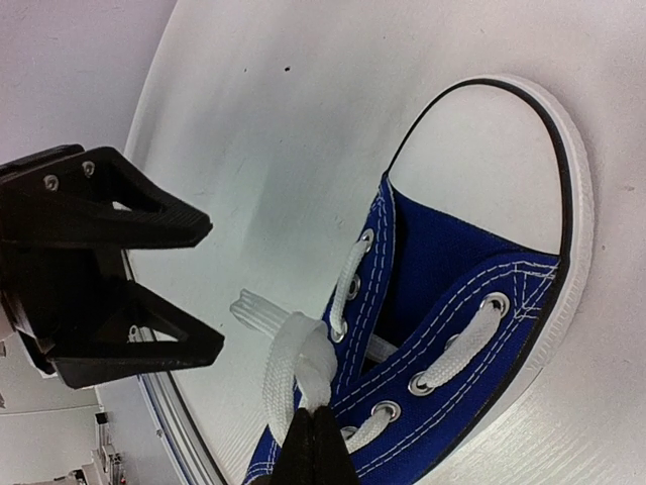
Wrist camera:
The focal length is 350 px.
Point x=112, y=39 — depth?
0.434 meters
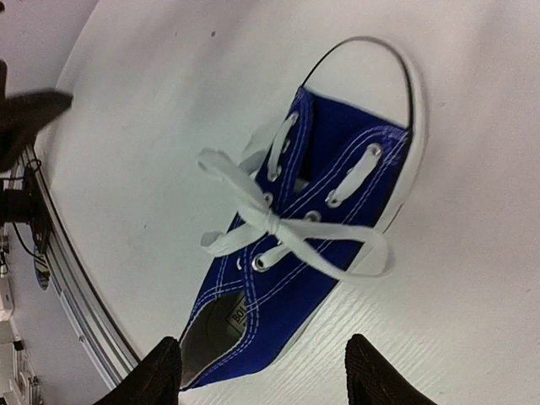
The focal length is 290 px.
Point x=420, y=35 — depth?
0.165 meters
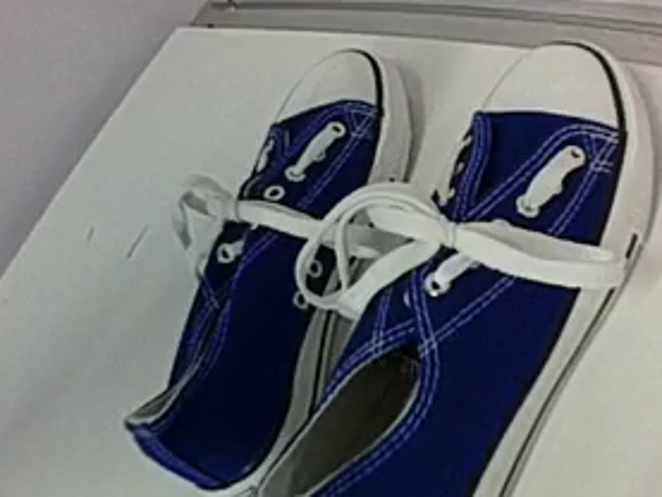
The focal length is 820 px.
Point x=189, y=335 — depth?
0.379 meters
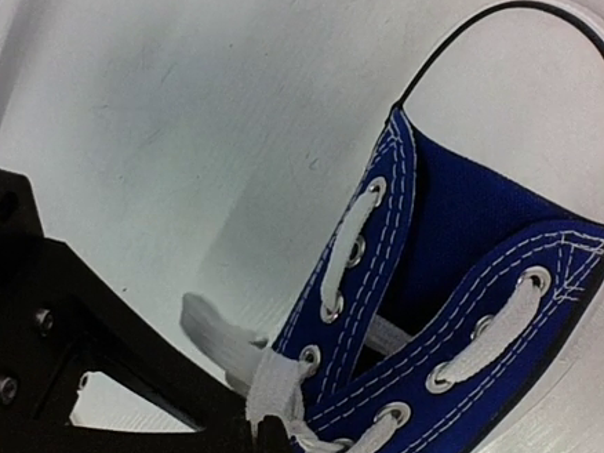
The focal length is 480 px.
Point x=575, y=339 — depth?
0.116 meters
